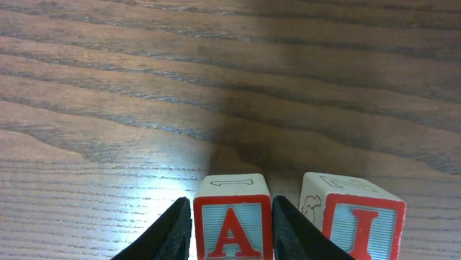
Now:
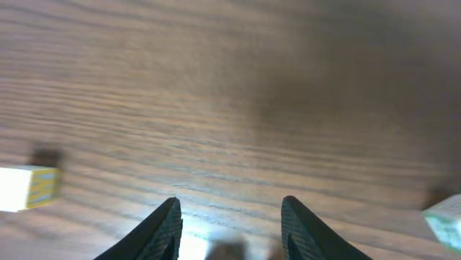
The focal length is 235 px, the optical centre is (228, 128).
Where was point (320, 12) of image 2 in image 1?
out of view
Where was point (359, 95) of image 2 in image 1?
out of view
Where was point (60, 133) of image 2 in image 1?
out of view
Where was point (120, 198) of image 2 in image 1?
[60, 82]
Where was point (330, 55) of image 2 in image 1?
out of view
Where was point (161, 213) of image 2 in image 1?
on the gripper
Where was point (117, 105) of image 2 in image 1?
out of view
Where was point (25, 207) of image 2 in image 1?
out of view
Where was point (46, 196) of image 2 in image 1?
out of view
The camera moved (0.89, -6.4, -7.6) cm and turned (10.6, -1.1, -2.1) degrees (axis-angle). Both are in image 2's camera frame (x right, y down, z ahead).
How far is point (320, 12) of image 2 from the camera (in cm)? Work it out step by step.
In image 1: out of view, so can't triangulate
Depth: about 20.9 cm
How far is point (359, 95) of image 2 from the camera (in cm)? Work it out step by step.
In image 1: out of view, so can't triangulate
Depth: about 19.8 cm
